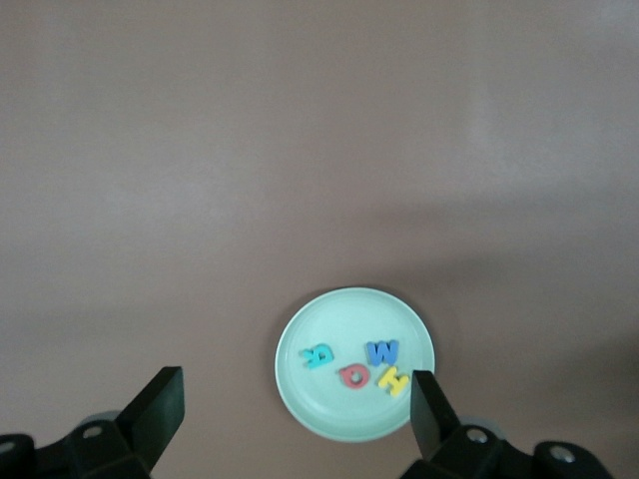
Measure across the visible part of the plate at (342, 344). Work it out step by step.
Actual span ≈ 20.0 cm
Edge pixels: (316, 433), (387, 293)
Span in the image = sqrt((387 - 316)^2 + (433 - 293)^2) = 157 px
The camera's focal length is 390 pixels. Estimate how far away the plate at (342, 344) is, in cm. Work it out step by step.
Distance = focal length * actual span / span in the image = 390 * 20.0 / 157 = 49.7 cm
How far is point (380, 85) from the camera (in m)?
0.47
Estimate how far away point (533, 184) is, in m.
0.49
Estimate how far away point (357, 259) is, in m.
0.49
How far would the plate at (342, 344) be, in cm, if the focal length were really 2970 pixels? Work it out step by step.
Distance = focal length * actual span / span in the image = 2970 * 20.0 / 157 = 378.3 cm
